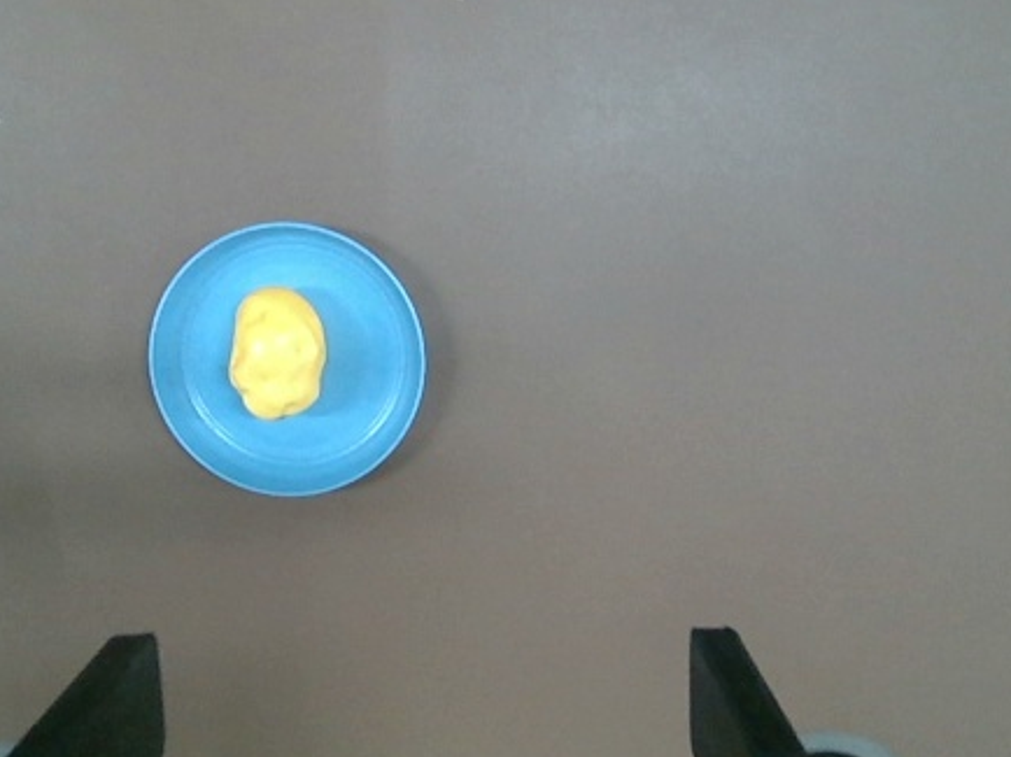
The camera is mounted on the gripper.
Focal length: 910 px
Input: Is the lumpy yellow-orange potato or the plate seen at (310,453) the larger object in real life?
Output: plate
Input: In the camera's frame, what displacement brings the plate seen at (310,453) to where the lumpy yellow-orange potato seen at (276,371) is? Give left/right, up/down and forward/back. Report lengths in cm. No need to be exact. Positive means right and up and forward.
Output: -1, 6, -5
